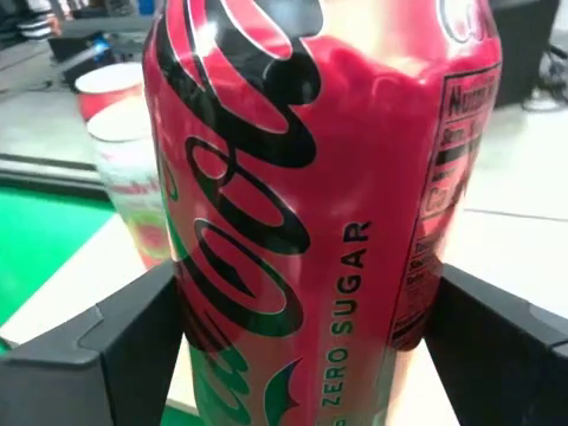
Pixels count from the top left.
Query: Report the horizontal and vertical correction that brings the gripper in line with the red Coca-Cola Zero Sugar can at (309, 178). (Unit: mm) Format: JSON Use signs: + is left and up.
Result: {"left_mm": 5, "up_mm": 41}
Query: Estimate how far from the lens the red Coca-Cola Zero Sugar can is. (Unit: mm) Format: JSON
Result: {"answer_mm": 55}
